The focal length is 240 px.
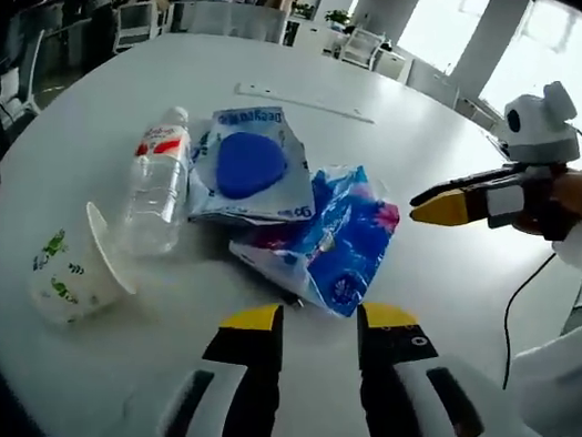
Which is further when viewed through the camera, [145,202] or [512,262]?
[512,262]

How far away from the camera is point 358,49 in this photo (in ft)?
8.160

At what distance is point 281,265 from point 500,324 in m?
0.308

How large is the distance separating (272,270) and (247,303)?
0.042 metres

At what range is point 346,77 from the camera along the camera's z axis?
64.4cm

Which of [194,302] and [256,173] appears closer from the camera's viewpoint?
[194,302]

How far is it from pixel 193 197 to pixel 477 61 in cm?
331.3

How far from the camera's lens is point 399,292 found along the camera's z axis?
8.10 inches

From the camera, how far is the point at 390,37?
326.3 cm

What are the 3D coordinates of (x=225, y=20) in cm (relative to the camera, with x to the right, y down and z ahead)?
(-32.7, -85.2, 72.9)

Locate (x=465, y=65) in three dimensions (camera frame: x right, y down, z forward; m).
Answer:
(2.149, -1.927, 1.870)

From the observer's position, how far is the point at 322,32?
2326 millimetres

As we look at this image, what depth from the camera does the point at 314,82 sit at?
514mm

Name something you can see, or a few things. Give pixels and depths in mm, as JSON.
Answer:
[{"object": "blue disc", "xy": [249, 164], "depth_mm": 239}]

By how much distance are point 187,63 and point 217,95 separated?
22.0 cm

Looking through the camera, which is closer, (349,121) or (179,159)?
(179,159)

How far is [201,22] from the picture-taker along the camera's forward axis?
0.714 m

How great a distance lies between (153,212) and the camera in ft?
0.496
